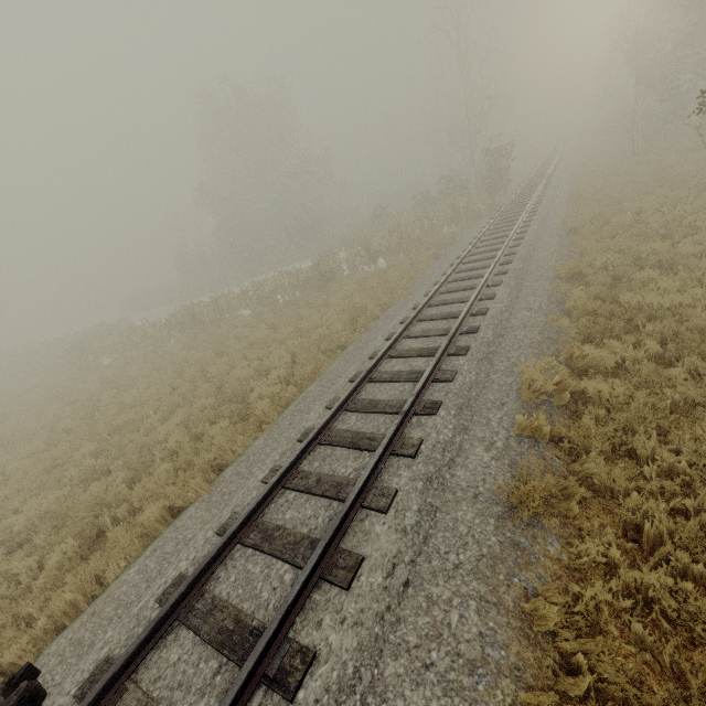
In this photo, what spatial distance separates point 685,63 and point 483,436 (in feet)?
111

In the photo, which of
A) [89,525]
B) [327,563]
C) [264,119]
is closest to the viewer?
[327,563]

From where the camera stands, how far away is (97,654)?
14.2 feet

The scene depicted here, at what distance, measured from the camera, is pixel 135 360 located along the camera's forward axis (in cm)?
1998

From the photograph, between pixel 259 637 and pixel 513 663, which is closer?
pixel 513 663

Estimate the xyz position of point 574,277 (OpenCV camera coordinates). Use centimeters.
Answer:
(652, -223, 1040)

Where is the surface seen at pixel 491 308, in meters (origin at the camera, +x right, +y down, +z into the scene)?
(3.69, -1.19, 9.41)

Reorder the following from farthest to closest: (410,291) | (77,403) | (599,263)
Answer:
(77,403), (410,291), (599,263)

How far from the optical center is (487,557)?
3.96 metres

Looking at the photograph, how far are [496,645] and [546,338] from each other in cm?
604

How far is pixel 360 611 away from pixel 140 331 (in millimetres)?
21715

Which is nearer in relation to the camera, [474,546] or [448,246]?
[474,546]

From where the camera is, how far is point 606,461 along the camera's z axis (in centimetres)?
508

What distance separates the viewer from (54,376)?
73.3 feet

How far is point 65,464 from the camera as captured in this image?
10805 millimetres

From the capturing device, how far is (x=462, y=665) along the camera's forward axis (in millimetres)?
3195

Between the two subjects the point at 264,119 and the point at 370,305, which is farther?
the point at 264,119

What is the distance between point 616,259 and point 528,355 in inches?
248

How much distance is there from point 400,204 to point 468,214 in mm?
33367

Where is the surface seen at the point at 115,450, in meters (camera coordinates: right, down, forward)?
(-6.71, 2.75, 9.96)

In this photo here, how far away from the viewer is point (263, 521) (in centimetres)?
526

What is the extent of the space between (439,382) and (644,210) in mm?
12004
